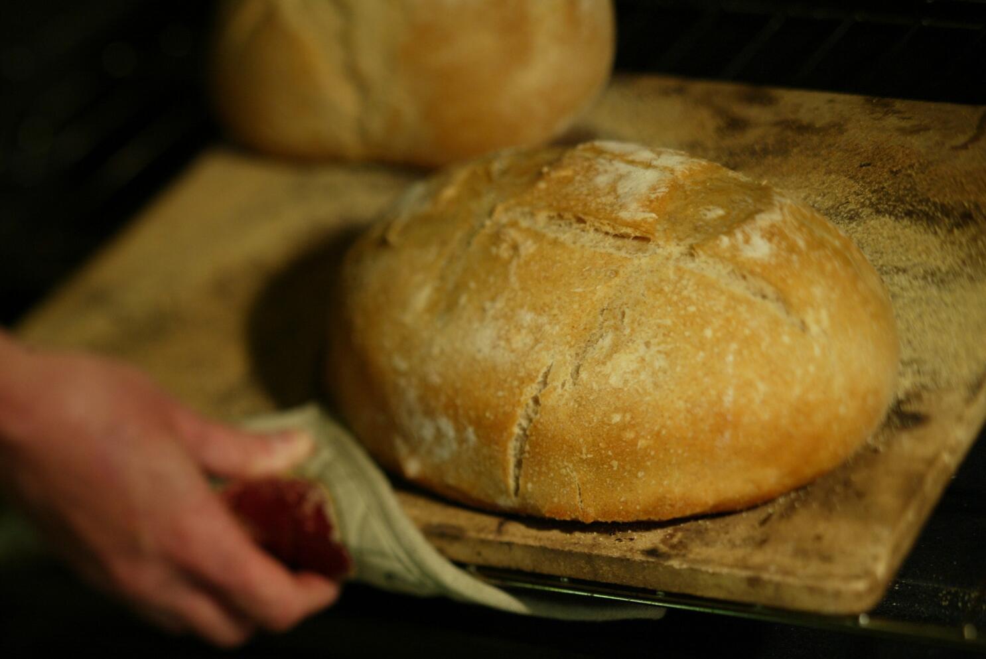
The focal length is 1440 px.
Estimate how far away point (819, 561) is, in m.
0.540
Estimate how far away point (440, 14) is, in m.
0.767
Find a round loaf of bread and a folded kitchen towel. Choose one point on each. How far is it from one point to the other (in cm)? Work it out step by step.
Round loaf of bread: at (608, 334), depth ≈ 57.0 cm
Folded kitchen towel: at (399, 535), depth ≈ 61.5 cm
Difference across the image ≈ 12.1 cm
Depth difference = 61.5 − 57.0 = 4.5 cm
Distance = √(difference across the image² + depth difference²) = √(12.1² + 4.5²) = 12.9 cm
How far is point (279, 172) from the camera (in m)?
0.859
